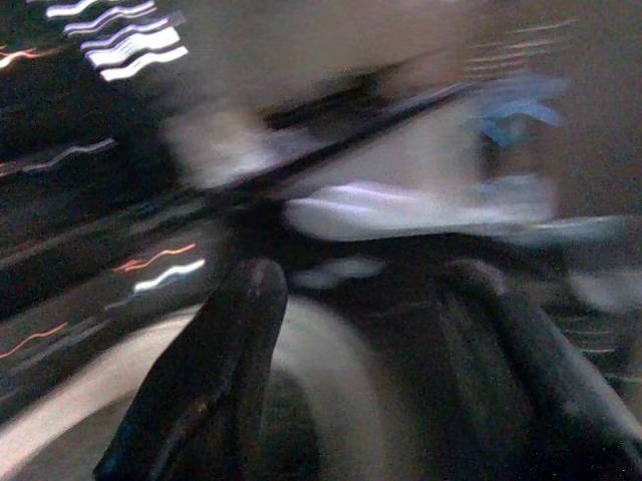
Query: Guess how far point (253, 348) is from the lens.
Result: 7.2 cm
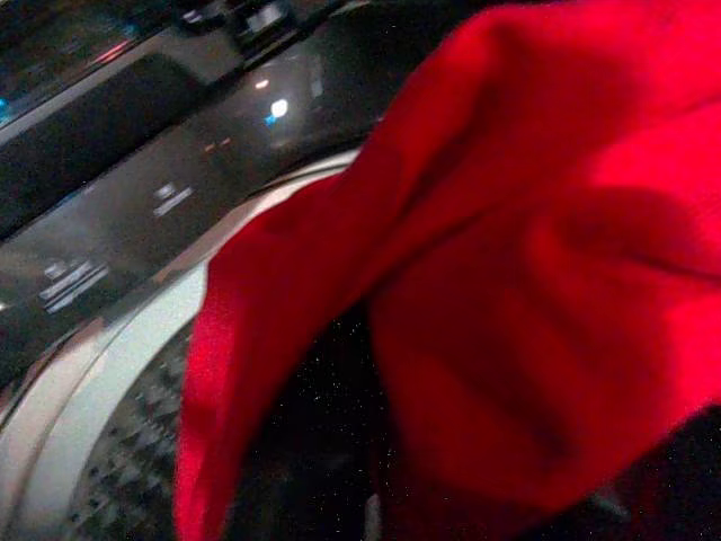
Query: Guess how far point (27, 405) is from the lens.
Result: 33.3 cm
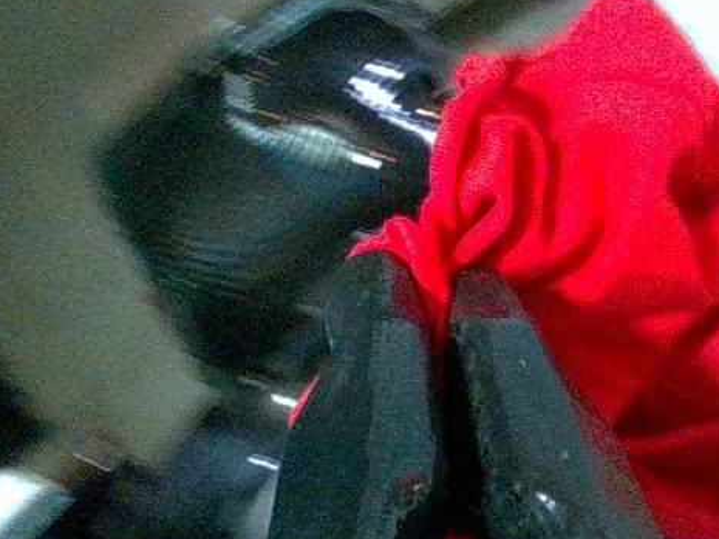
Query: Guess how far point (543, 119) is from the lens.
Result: 10.2 cm
